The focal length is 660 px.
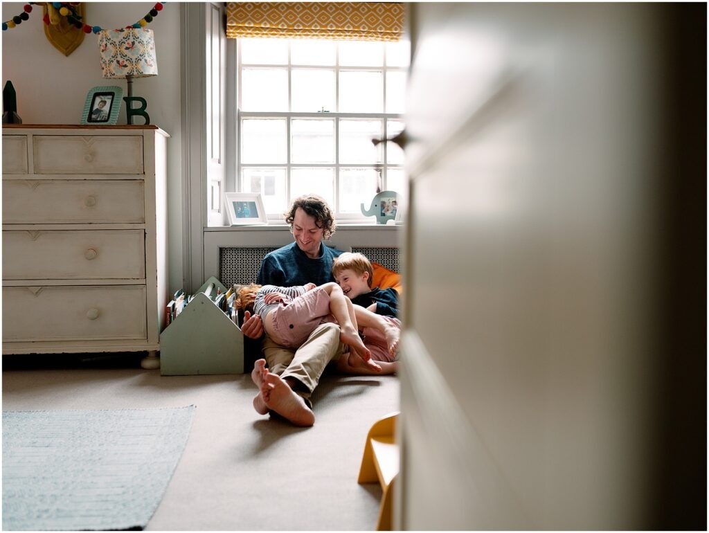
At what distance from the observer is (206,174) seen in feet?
11.2

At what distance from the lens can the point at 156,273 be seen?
3061 millimetres

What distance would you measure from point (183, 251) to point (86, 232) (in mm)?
565

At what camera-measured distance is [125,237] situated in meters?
3.04

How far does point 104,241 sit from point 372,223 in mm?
1493

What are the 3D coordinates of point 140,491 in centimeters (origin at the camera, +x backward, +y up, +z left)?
(-163, -56, 53)

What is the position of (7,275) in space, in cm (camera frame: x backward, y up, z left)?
(-297, -4, 156)

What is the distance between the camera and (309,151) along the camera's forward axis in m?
3.93

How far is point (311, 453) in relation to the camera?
1.92 meters

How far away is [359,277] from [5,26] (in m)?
2.15

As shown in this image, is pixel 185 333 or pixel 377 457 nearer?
pixel 377 457

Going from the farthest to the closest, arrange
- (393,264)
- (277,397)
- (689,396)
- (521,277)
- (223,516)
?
(393,264) > (277,397) > (223,516) > (521,277) > (689,396)

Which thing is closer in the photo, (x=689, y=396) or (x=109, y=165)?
(x=689, y=396)

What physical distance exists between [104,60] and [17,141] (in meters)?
0.56

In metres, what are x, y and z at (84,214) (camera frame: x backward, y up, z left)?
(-3.00, 0.24, 1.22)

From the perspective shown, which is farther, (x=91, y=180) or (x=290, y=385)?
(x=91, y=180)

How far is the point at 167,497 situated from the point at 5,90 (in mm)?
2433

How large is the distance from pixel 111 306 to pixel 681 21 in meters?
3.06

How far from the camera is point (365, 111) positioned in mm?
3920

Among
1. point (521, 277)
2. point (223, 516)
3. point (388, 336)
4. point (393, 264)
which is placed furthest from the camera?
point (393, 264)

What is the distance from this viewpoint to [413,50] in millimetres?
861

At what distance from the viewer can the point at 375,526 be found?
1474mm

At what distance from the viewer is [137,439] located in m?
2.05
